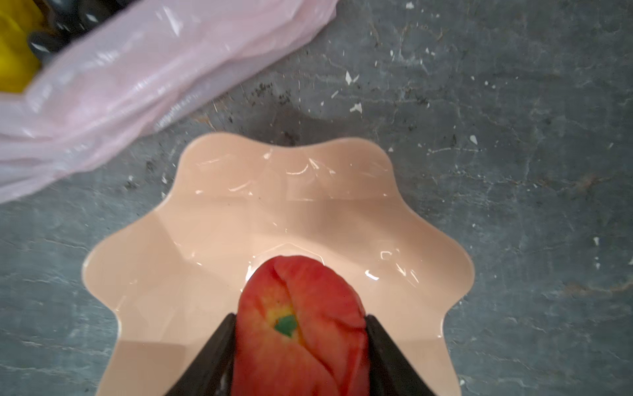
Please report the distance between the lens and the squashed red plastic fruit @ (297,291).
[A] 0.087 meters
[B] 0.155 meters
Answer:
[A] 0.087 meters
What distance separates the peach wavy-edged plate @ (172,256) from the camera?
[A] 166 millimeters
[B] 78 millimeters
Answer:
[A] 166 millimeters
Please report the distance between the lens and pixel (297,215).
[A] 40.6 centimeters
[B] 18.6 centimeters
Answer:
[B] 18.6 centimeters
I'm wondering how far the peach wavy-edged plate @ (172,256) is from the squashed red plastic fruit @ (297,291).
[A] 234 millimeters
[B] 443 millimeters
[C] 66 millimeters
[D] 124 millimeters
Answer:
[D] 124 millimeters
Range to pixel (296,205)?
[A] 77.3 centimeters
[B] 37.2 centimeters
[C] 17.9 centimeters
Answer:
[C] 17.9 centimeters
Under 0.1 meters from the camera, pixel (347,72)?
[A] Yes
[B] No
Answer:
[B] No
